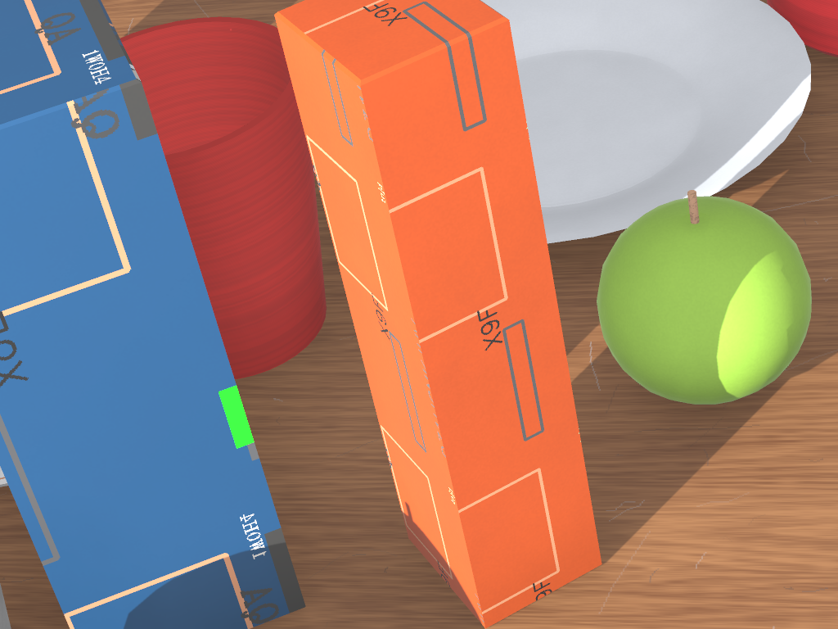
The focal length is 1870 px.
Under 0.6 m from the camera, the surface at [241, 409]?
yes
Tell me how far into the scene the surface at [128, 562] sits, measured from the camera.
about 0.492 m
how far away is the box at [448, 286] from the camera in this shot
about 0.440 m
